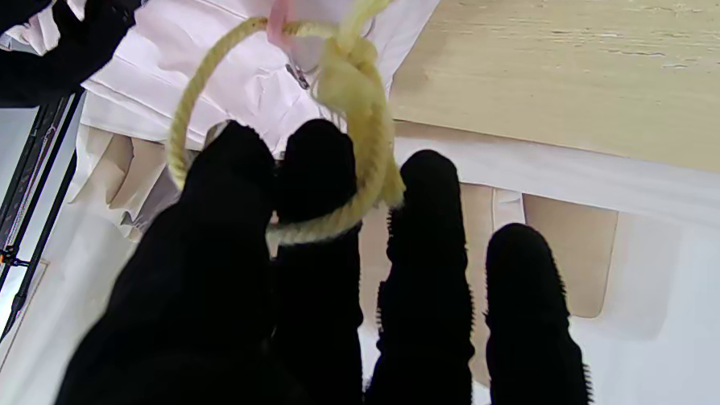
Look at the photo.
which is deeper the spot at column 481, row 48 or the spot at column 546, row 138
=> spot at column 546, row 138
How far does the spot at column 20, row 62 sit from the spot at column 116, row 124 in m?
=> 0.758
The spot at column 583, row 81 to the spot at column 481, row 48, how far in m?
=> 0.081
